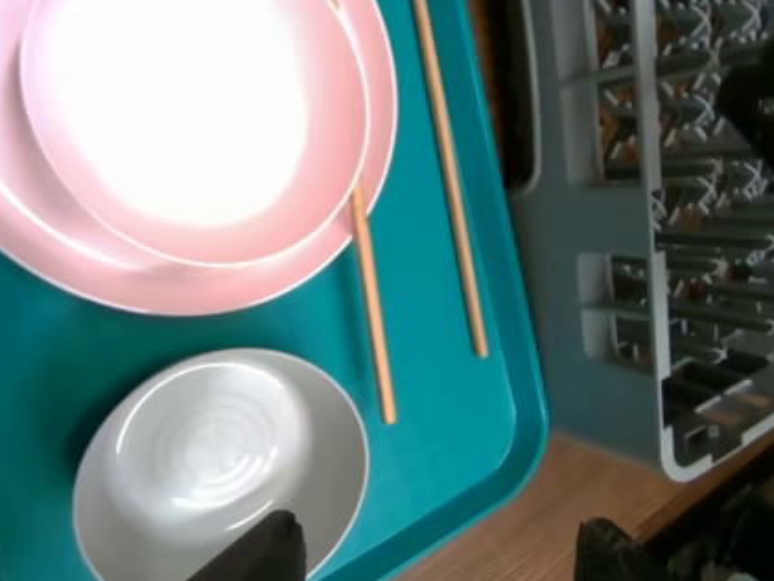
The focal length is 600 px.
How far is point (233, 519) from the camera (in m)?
0.294
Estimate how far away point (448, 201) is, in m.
0.330
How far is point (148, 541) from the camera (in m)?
0.267
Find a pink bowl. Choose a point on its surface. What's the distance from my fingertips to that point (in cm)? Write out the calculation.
Where the fingertips would meet: pixel (436, 541), depth ≈ 9.5 cm
Pink bowl: pixel (205, 155), depth ≈ 25.8 cm
Forward = object depth − fingertip depth = 25.8 − 9.5 = 16.3 cm
Right of the fingertips ≈ -10.2 cm
Down from the fingertips ≈ -10.9 cm
Distance = √(forward² + right² + down²) = √(16.3² + (-10.2)² + (-10.9)²) = 22.1 cm
